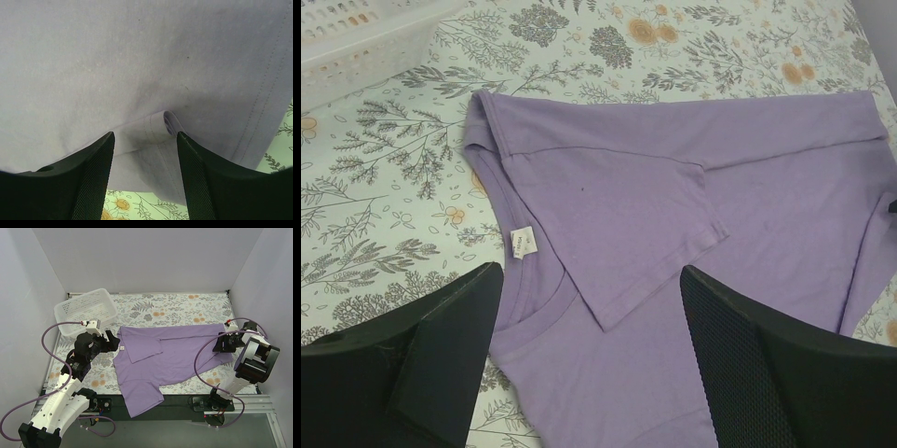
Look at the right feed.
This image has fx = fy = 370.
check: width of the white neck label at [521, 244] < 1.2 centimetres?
no
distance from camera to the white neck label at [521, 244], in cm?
33.4 centimetres.
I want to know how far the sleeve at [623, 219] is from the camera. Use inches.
Roughly 15.1 inches from the viewpoint.
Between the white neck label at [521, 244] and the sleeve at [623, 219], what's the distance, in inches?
The distance is about 4.3 inches.
